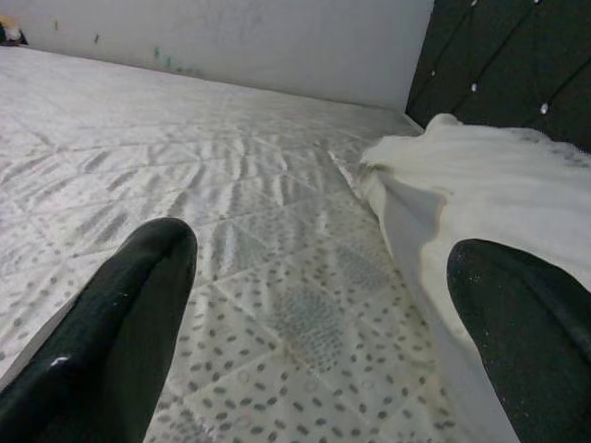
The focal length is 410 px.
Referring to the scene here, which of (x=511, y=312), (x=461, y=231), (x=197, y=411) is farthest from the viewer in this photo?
(x=461, y=231)

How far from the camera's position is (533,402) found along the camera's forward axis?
2.77 inches

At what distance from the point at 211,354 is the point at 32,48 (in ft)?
4.479

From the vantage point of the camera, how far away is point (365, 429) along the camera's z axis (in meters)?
0.285

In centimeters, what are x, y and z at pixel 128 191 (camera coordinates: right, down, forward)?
(-22.0, -4.0, 53.8)

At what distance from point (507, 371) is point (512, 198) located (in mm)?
307

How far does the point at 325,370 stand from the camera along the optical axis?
326 millimetres

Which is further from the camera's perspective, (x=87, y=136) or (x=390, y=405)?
(x=87, y=136)

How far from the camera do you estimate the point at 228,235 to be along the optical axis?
1.586 feet

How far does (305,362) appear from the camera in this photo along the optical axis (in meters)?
0.330

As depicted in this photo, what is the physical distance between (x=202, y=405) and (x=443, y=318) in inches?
7.29

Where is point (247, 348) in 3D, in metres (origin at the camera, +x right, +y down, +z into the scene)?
(-0.039, 0.103, 0.331)

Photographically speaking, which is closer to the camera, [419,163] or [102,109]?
[419,163]

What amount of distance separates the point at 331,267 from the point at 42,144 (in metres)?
0.491

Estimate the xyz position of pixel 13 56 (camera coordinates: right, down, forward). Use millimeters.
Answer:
(-767, -449, 1116)

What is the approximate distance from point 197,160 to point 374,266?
0.358 metres

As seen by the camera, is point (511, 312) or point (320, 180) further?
point (320, 180)

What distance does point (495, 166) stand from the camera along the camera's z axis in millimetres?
399

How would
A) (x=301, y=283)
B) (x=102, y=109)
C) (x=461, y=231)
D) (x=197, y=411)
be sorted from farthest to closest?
(x=102, y=109) → (x=301, y=283) → (x=461, y=231) → (x=197, y=411)

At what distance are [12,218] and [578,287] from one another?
1.671ft

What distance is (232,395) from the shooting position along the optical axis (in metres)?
0.289

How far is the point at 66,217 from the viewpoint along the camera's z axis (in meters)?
0.458

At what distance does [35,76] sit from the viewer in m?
0.977
